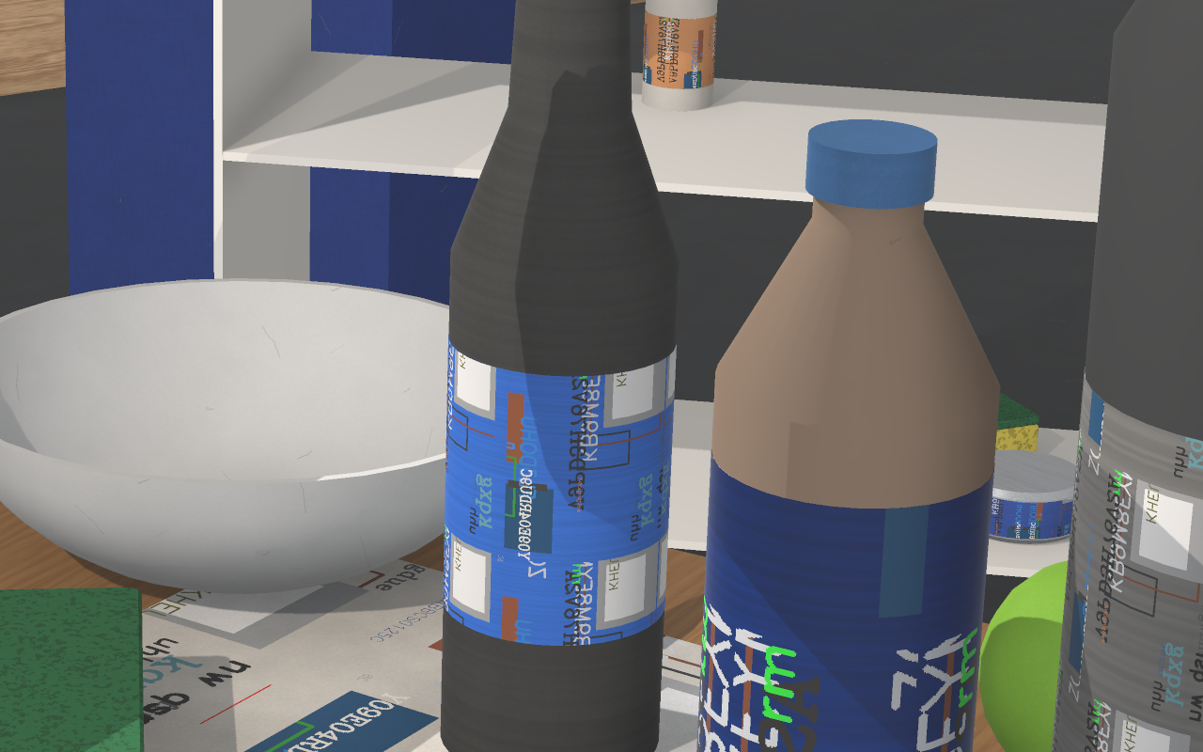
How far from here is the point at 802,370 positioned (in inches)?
31.32

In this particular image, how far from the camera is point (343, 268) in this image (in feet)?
10.292

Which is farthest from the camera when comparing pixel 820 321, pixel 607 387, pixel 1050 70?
pixel 1050 70

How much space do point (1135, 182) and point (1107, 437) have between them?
0.059 meters

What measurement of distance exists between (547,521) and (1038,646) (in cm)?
13.2

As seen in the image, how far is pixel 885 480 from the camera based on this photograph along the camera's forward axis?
2.607 feet

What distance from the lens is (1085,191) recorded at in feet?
6.983

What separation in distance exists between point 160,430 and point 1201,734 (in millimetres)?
456

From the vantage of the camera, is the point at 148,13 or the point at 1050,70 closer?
the point at 148,13

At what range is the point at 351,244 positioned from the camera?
3125 millimetres

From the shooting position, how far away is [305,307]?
3.731ft

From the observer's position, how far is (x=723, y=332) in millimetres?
3327

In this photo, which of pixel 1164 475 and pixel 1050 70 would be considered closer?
pixel 1164 475

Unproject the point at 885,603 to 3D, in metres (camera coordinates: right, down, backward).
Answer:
(0.066, 0.053, -0.805)

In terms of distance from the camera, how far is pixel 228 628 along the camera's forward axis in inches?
39.73

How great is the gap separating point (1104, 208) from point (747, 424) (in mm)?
101

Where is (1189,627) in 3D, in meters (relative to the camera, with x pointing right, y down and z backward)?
(0.128, 0.055, -0.753)
